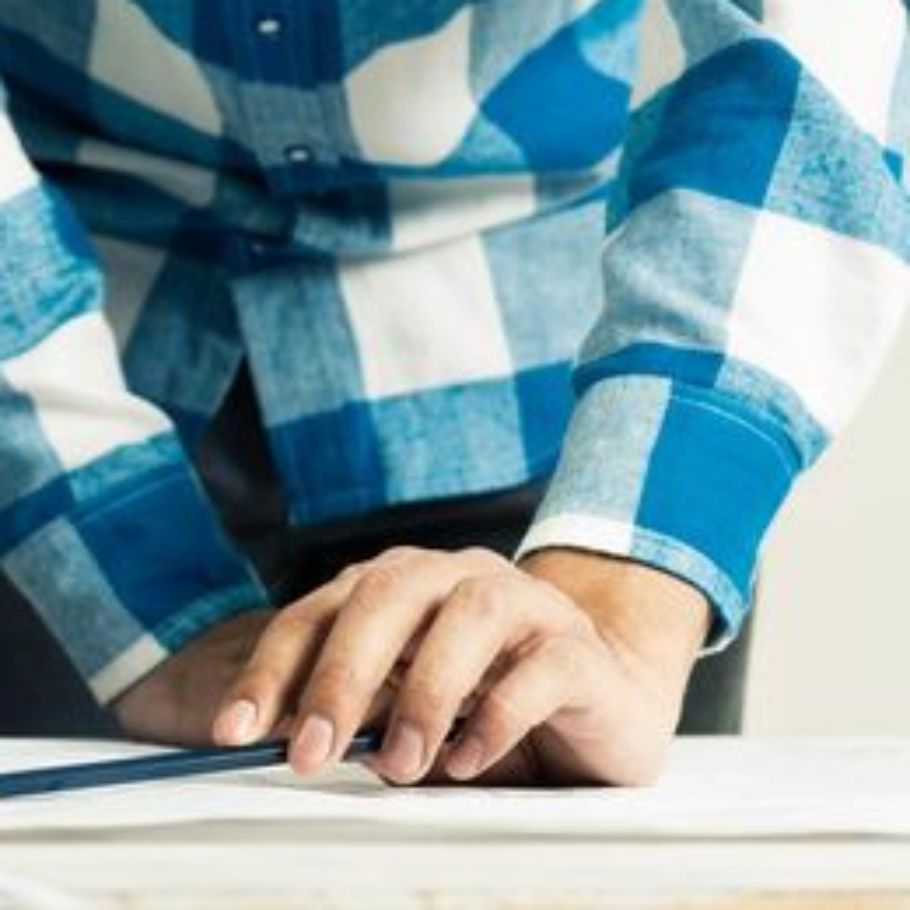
the dark trousers at [15, 663] depth	2.36 m
the plaid shirt cuff at [670, 488] depth	1.94 m
point [820, 117] depth	1.98 m
point [393, 341] depth	2.28 m
point [677, 488] depth	1.94 m
